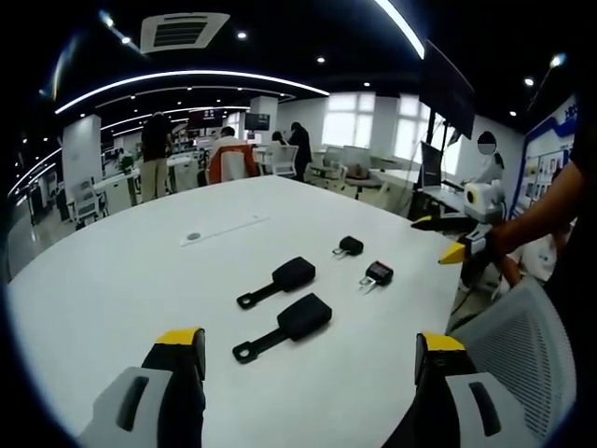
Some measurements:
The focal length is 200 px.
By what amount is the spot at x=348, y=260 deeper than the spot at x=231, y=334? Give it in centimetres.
~19.5 cm.
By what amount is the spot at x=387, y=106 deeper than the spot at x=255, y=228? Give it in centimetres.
~306.4 cm.
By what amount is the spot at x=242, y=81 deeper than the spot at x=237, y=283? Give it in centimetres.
~334.1 cm.
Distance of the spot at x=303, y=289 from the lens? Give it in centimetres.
~35.2 cm.
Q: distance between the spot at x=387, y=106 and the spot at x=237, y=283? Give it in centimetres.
~504.6 cm.
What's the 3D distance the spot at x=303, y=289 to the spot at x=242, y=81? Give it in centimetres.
~564.4 cm.
